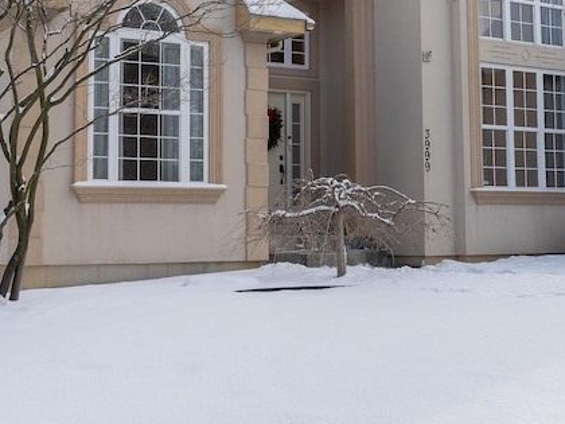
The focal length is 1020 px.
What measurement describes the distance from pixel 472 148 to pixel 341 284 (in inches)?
190

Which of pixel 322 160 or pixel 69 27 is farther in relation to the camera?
pixel 322 160

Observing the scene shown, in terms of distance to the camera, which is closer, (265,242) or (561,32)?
(265,242)

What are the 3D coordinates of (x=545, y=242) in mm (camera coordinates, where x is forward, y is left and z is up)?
(15840, -4123, -493)

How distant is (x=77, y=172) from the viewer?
12245 millimetres

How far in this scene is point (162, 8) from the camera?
12.6 meters

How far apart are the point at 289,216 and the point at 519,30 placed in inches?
251

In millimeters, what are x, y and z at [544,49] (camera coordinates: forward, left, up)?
(16066, -4212, 2613)

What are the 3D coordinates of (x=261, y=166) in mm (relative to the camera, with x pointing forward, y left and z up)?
(13132, 261, 588)

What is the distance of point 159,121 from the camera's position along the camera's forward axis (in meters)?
12.7

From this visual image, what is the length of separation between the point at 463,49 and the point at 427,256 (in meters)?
3.16

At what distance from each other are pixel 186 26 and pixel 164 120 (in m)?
1.72

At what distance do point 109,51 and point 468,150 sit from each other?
18.6ft

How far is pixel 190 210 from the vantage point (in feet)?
41.9

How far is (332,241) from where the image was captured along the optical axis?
12.4 metres

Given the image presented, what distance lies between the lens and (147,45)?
36.9 ft

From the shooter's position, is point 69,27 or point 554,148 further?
point 554,148

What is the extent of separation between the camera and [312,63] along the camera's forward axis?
1691cm

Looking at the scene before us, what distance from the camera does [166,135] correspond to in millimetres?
12755

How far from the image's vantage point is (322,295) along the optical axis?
32.5 ft

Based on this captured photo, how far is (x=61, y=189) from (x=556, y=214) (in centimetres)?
793
